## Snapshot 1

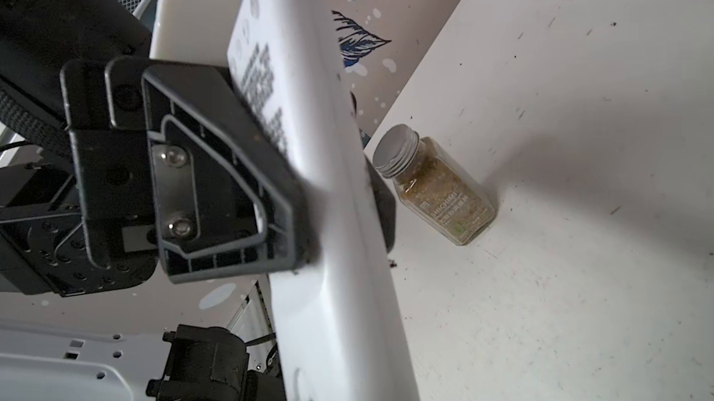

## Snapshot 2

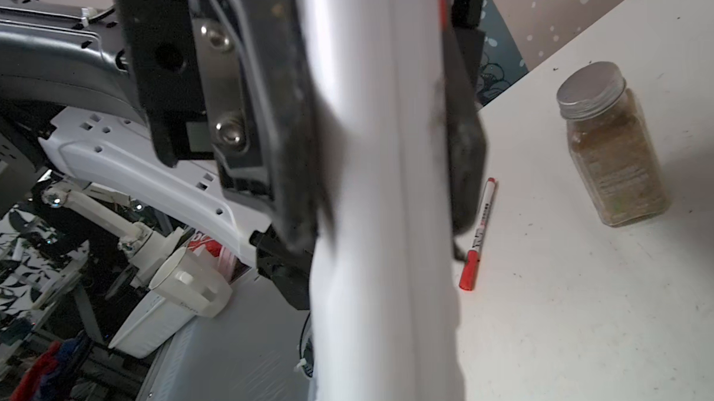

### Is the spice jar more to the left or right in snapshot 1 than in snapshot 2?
left

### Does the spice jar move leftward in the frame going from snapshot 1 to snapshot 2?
no

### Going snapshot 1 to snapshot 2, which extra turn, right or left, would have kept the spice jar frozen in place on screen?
right

